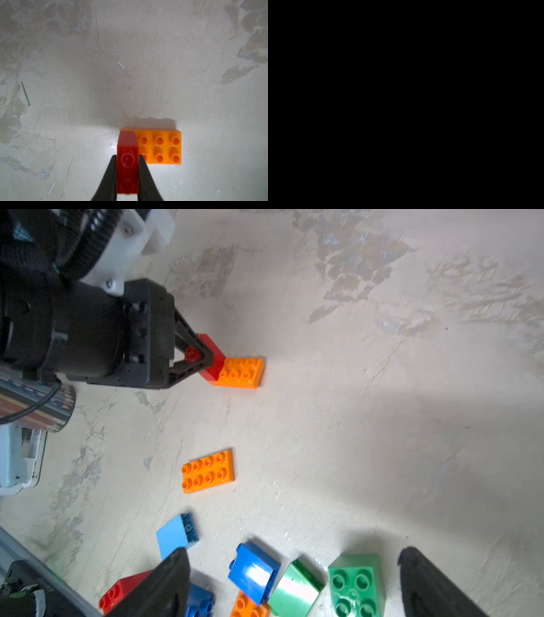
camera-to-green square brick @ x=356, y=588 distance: 0.17 m
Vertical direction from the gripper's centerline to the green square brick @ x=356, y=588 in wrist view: Down
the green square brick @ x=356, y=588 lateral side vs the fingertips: Right
